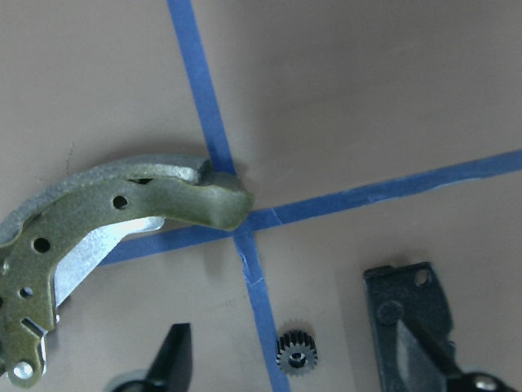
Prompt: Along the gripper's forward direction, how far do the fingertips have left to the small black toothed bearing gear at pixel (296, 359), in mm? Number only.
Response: 36

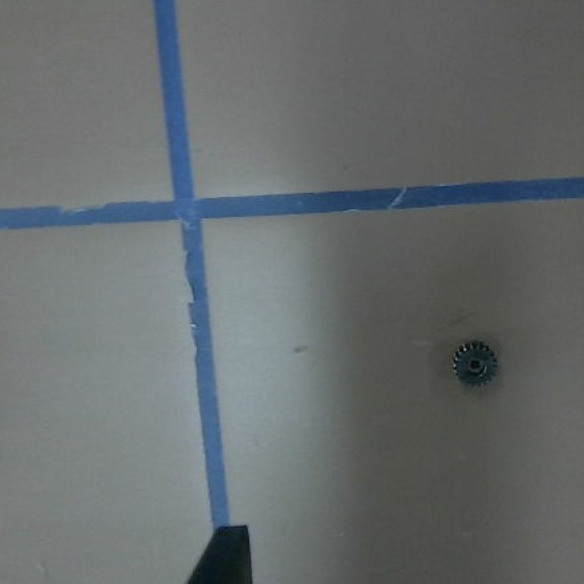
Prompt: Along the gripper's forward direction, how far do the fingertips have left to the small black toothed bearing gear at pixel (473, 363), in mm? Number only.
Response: 156

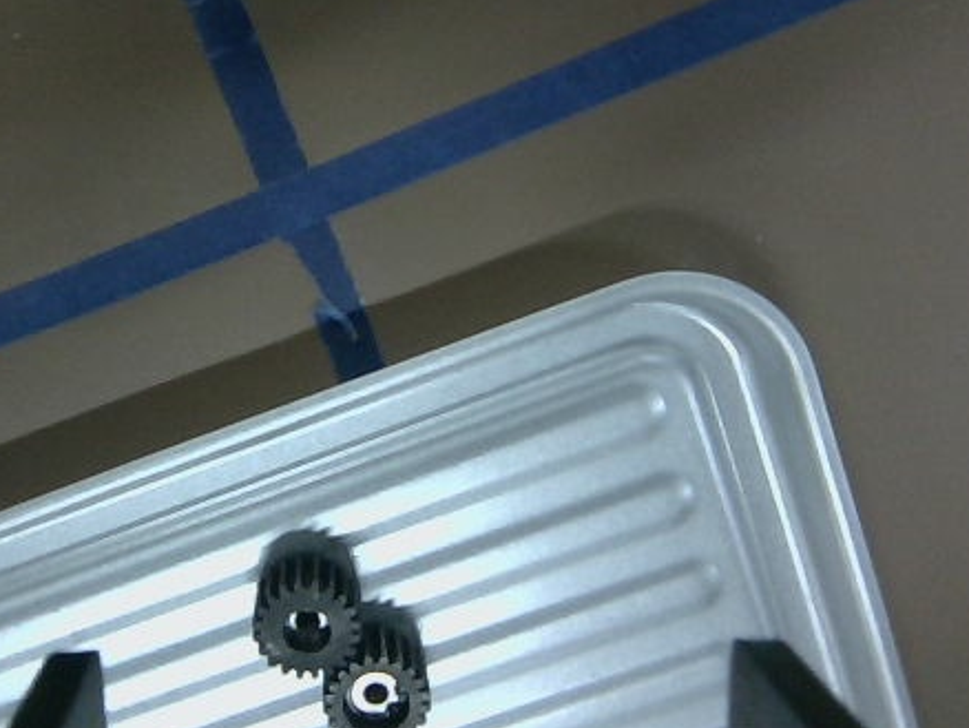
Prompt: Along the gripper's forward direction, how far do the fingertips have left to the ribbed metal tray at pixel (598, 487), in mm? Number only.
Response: 49

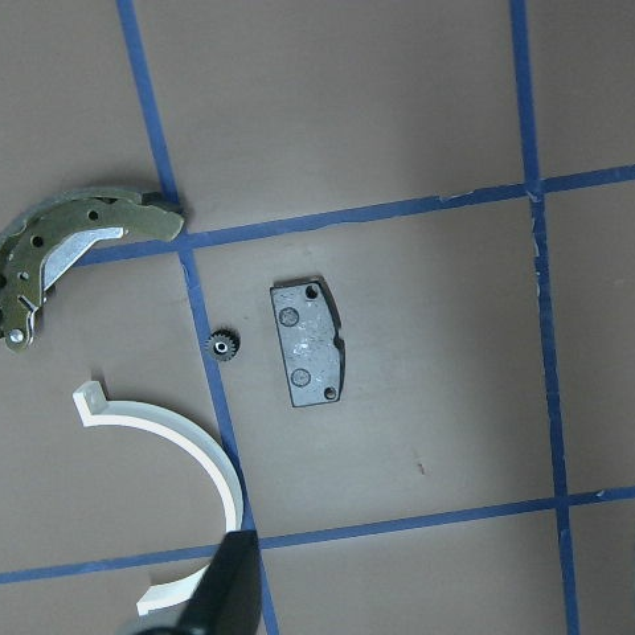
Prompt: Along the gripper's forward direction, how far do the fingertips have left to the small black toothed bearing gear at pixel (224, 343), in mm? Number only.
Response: 266

